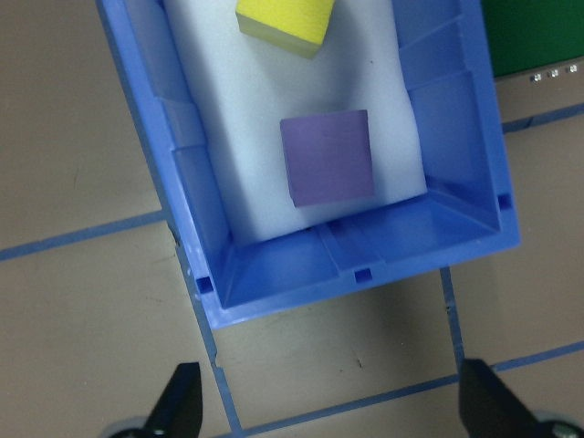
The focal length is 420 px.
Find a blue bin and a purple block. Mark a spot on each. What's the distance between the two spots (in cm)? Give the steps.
Blue bin: at (465, 219), depth ~ 29.5 cm
Purple block: at (327, 152), depth ~ 28.4 cm
Offset in the image plane ~ 10.8 cm
Depth offset = 29.5 - 28.4 = 1.1 cm
Total distance = sqrt(offset in the image plane**2 + depth offset**2) = sqrt(10.8**2 + 1.1**2) = 10.9 cm
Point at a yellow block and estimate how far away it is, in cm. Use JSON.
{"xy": [295, 25], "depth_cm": 27.1}
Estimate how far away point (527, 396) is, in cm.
44.1
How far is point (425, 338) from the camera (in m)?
0.421
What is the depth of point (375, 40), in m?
0.332
